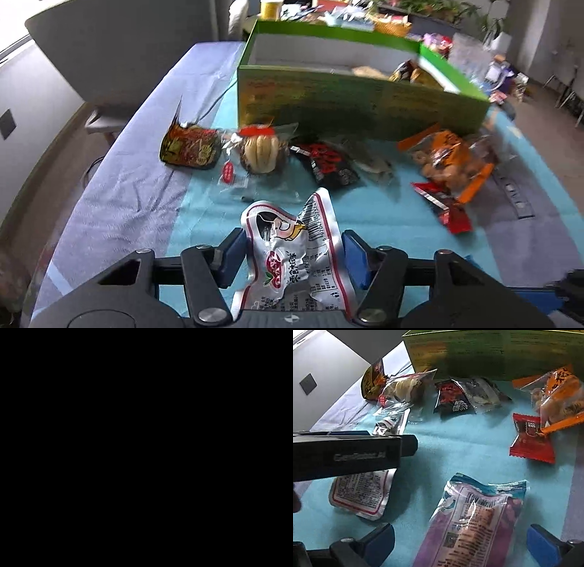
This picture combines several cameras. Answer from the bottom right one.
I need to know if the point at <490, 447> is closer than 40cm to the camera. yes
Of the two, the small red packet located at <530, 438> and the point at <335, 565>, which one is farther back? the small red packet located at <530, 438>
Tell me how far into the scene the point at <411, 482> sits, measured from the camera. 20.8cm
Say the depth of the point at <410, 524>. 17.9cm
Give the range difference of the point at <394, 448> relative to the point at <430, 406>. -13.6cm
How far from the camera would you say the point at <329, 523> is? 20.2cm
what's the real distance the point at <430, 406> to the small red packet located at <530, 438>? 13.2cm
